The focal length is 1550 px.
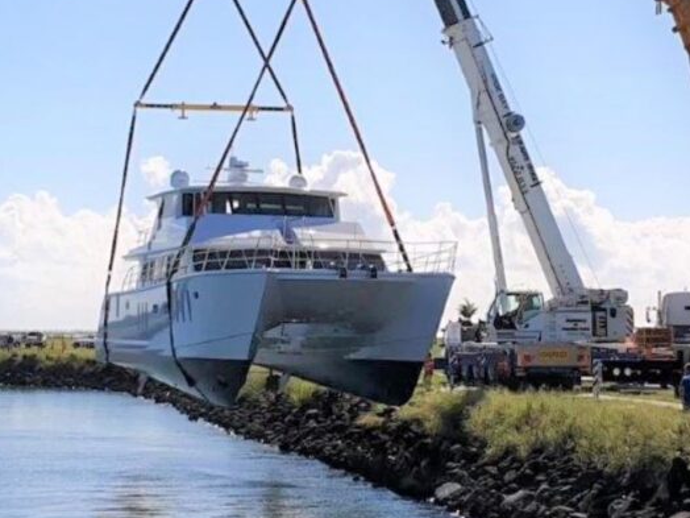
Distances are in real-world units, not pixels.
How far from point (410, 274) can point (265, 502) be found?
6.98m

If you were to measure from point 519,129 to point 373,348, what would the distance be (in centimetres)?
706

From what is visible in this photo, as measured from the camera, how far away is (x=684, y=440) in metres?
24.6

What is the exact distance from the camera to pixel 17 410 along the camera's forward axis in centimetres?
6898

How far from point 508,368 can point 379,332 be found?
3.43 meters

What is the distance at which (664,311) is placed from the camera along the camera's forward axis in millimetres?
42333

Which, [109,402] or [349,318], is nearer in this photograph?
[349,318]

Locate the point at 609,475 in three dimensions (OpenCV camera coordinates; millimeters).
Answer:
(4554, 3734, 26697)

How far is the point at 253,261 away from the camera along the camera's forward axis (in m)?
38.3

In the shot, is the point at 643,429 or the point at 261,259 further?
the point at 261,259

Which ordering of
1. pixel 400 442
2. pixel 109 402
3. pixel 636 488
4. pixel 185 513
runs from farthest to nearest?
pixel 109 402 > pixel 400 442 > pixel 185 513 > pixel 636 488

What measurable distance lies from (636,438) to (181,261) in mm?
18642

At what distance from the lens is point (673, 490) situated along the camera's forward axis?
23.9 meters

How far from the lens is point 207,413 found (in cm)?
6397

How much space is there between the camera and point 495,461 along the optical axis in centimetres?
3218

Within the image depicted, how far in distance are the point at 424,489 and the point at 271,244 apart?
814 cm

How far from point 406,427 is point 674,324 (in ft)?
26.3

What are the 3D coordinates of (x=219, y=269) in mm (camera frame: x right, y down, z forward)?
(-3164, 262, 39625)

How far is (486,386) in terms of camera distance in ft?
133

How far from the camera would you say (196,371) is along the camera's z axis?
4161 cm

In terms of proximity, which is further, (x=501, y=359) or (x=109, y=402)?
(x=109, y=402)

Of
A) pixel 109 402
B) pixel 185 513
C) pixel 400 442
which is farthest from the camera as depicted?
pixel 109 402

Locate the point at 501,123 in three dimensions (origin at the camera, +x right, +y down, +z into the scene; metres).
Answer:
(4.16, -3.62, 41.25)
